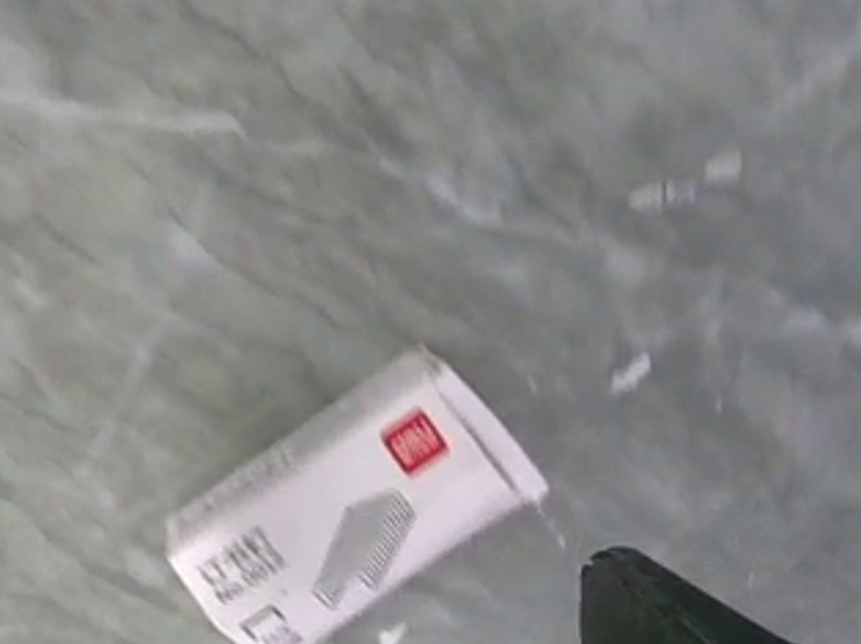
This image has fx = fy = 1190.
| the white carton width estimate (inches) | 1.2 |
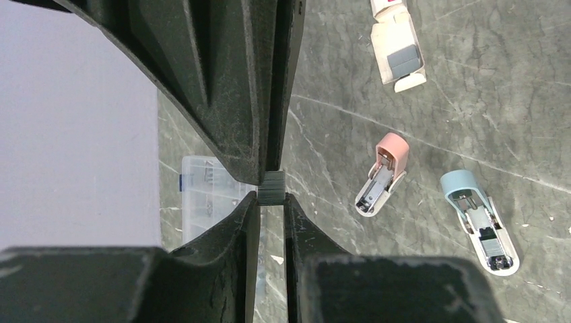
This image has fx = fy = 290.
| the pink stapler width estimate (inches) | 1.2 |
